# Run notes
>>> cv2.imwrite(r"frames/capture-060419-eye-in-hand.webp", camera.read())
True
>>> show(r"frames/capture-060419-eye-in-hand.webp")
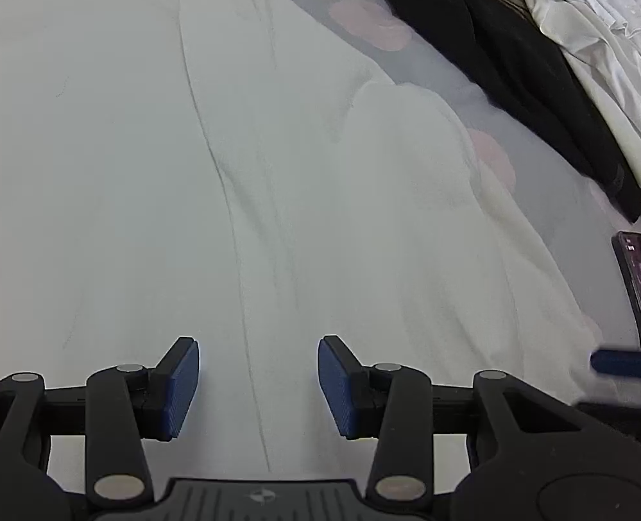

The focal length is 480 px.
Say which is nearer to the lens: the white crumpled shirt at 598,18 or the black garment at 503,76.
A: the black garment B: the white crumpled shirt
A
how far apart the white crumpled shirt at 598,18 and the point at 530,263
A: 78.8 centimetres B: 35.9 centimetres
B
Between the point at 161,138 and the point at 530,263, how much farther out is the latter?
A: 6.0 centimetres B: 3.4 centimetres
A
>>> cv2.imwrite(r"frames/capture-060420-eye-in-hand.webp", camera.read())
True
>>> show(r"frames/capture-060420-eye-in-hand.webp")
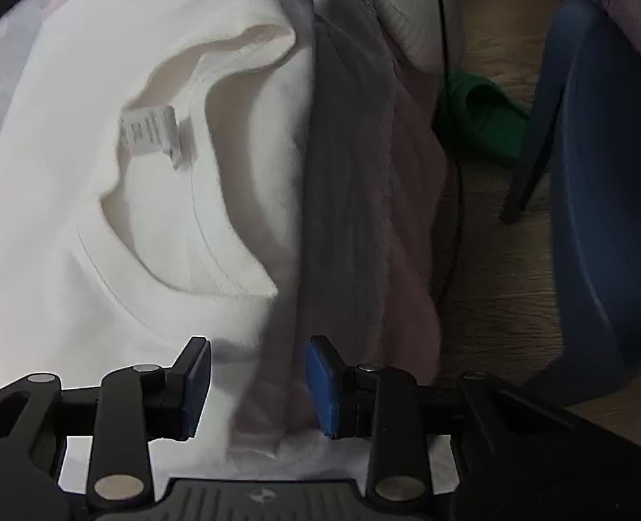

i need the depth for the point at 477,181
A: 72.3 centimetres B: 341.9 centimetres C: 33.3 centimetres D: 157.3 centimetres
A
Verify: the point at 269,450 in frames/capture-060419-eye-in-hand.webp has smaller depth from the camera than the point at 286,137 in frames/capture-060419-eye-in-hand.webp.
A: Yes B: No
A
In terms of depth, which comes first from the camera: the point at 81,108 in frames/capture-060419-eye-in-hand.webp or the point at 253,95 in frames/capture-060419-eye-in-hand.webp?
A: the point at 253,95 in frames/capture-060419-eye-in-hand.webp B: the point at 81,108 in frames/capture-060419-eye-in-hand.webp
B
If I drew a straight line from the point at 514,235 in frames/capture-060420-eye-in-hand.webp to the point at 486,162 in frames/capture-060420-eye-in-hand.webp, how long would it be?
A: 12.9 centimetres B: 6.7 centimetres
A
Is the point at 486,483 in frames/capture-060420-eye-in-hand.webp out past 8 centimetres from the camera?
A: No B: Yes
A
